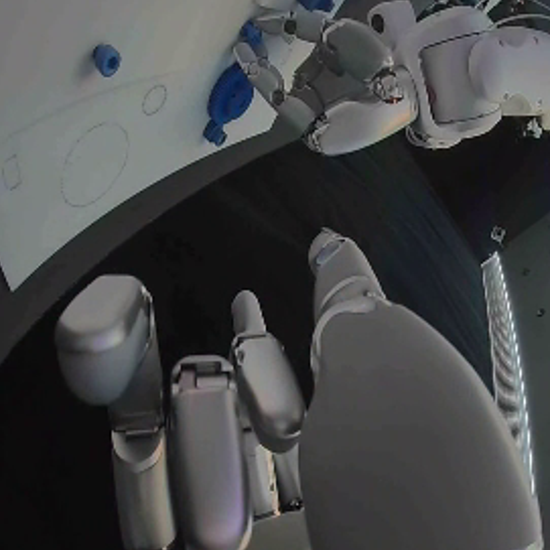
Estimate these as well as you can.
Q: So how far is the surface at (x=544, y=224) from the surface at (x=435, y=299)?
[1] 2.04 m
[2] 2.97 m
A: [1] 2.04 m
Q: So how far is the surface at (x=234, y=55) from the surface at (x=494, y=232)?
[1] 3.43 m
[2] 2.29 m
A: [1] 3.43 m
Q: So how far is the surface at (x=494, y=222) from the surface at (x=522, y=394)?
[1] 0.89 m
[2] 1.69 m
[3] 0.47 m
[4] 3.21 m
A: [2] 1.69 m
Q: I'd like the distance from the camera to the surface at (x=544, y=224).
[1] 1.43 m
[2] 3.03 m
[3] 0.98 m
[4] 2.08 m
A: [4] 2.08 m
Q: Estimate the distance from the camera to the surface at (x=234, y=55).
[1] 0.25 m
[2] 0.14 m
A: [1] 0.25 m
